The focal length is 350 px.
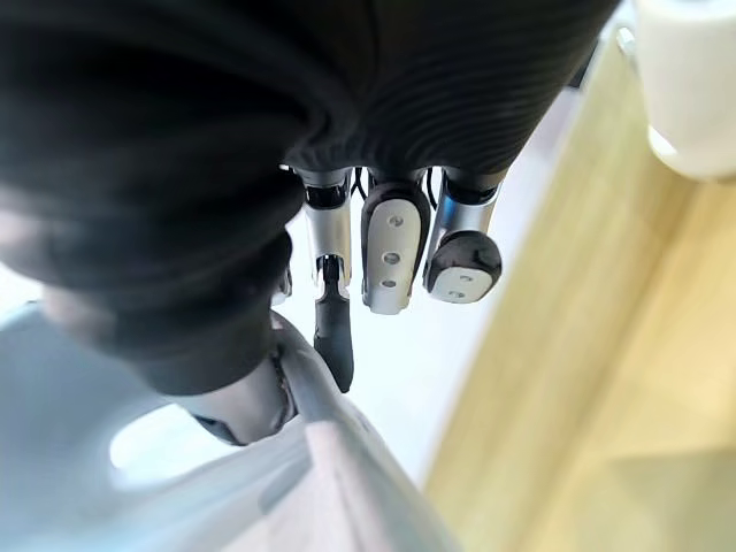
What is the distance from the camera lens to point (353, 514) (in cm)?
7.7

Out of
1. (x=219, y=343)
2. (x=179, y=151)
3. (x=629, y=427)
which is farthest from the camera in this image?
(x=629, y=427)

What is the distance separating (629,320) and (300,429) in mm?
202

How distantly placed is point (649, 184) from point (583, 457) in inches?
6.20

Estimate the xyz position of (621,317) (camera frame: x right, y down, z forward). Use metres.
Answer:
(0.153, 0.016, 0.202)

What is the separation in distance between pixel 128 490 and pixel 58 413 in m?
0.04

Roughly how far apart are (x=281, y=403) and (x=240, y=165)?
0.06m

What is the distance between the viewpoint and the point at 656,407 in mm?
158

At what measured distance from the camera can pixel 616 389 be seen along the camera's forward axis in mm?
186

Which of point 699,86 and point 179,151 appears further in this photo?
point 699,86

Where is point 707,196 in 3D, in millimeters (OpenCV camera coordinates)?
(182, -49, 178)

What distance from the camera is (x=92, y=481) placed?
12.0 centimetres

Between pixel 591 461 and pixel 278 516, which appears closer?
pixel 278 516

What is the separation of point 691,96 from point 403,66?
0.17 metres

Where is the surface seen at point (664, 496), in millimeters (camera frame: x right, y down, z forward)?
(123, 83, 137)

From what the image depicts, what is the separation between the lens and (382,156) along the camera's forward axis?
0.236ft

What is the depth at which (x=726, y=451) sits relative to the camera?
12.2 cm

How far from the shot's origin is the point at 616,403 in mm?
182

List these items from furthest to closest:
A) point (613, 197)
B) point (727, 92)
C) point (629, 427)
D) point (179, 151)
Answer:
point (613, 197) > point (629, 427) > point (727, 92) > point (179, 151)

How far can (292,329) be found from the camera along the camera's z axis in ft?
0.34

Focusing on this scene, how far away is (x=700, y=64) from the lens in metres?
0.14

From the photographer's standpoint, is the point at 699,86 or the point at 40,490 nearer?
the point at 40,490
